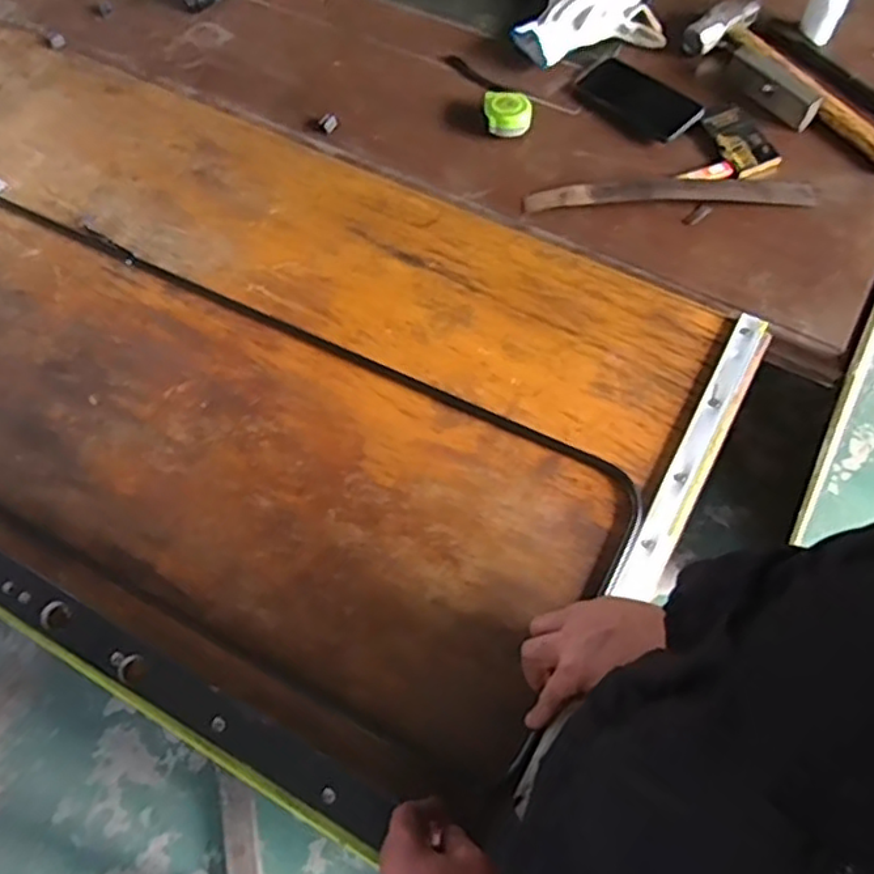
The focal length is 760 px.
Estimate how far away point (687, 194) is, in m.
0.867
